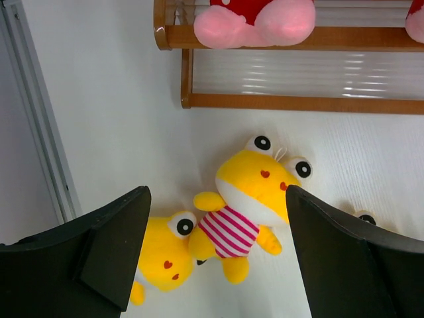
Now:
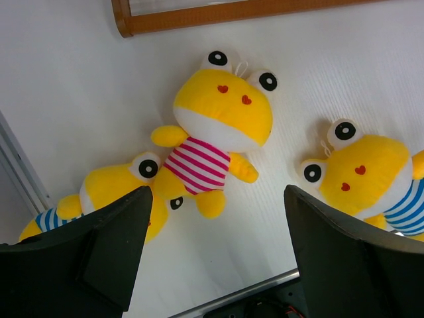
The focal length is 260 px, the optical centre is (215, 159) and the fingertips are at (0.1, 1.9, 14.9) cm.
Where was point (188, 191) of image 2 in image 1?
[217, 254]
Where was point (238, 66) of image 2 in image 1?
[278, 151]
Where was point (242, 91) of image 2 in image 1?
[280, 177]
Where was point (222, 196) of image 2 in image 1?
[246, 263]
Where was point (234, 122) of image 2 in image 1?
[268, 202]
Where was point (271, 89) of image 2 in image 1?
[304, 176]
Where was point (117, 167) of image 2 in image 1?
[157, 219]
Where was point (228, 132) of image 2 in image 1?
[261, 208]
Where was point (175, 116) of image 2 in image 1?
[217, 185]
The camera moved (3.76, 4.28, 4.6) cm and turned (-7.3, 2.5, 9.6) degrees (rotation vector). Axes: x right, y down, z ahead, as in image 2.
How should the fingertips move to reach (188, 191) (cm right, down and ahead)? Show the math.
Match in image 1: (217, 254)
Lens distortion: small
With the camera's turn undone = (217, 254) rotated by (7.3, -2.5, -9.6) degrees = (218, 217)
Shift in x = 218 - 188 = 30 px
Pixels from centre = 218 - 215 = 3 px
Depth = (focal length * move right - pixels from centre * move ahead) / shift = (260 * 3.76 - 3 * 4.6) / 30 = (977.6 - 13.8) / 30 = 963.8 / 30 = 32.1 cm
Right of the camera = (x - centre x) * depth / focal length = (188 - 215) * 32.1 / 260 = -3.3 cm
Down from the camera = (y - centre y) * depth / focal length = (191 - 159) * 32.1 / 260 = 4.0 cm
From the fingertips = (right, down, depth) - fingertips = (-3.3, 4.0, 32.1) - (0.1, 1.9, 14.9) = (-3.4, 2.1, 17.2) cm
Is that point where the fingertips would close? no
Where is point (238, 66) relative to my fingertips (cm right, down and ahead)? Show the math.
Match in image 1: (278, 151)
Lens distortion: small
With the camera's turn undone = (278, 151) rotated by (7.3, -2.5, -9.6) degrees = (262, 108)
Shift in y = 108 - 66 = 42 px
Pixels from centre = 108 - 159 = -51 px
Depth = (focal length * move down - pixels from centre * move ahead) / shift = (260 * 4.28 - (-51) * 4.6) / 42 = (1112.8 - (-234.6)) / 42 = 1347.4 / 42 = 32.1 cm
Right of the camera = (x - centre x) * depth / focal length = (238 - 215) * 32.1 / 260 = 2.8 cm
Down from the camera = (y - centre y) * depth / focal length = (66 - 159) * 32.1 / 260 = -11.5 cm
From the fingertips = (right, down, depth) - fingertips = (2.8, -11.5, 32.1) - (0.1, 1.9, 14.9) = (2.7, -13.4, 17.2) cm
Is that point where the fingertips would close? no
